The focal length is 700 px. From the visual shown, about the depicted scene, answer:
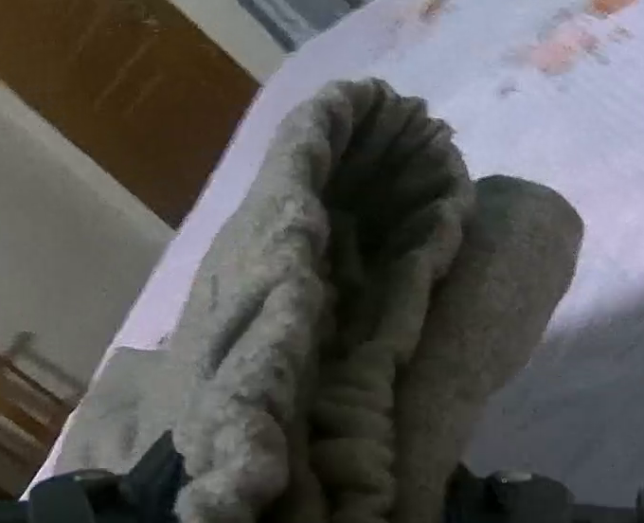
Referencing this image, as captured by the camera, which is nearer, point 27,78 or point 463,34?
point 463,34

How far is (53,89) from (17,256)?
61.7cm

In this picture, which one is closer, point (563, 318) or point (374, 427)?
point (374, 427)

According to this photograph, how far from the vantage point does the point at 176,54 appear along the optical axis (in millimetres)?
2074

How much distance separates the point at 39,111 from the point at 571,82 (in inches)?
95.82

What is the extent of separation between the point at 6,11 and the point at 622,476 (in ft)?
8.074

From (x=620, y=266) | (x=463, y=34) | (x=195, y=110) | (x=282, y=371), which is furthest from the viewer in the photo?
(x=195, y=110)

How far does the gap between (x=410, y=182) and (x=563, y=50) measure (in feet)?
1.363

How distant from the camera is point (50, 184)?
2.562 meters

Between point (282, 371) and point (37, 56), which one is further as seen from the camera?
point (37, 56)

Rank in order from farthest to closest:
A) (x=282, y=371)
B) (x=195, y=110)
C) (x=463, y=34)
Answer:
1. (x=195, y=110)
2. (x=463, y=34)
3. (x=282, y=371)

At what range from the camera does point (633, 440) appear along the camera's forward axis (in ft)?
0.769

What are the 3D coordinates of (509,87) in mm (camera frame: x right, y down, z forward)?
(144, -133, 518)

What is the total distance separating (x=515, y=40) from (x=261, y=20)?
125.5 centimetres

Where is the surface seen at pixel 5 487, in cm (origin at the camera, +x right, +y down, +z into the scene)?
(-96.5, 68.7, 192.7)

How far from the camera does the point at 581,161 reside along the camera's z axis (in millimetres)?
381

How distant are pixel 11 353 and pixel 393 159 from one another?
94.98 inches

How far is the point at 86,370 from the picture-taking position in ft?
7.944

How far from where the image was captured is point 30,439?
2.076 m

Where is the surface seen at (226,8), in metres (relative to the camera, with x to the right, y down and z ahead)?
(-0.262, -0.709, 1.878)

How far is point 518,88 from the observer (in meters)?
0.503

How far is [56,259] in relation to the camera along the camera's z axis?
8.145ft

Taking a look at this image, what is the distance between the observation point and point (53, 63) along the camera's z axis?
7.464 feet
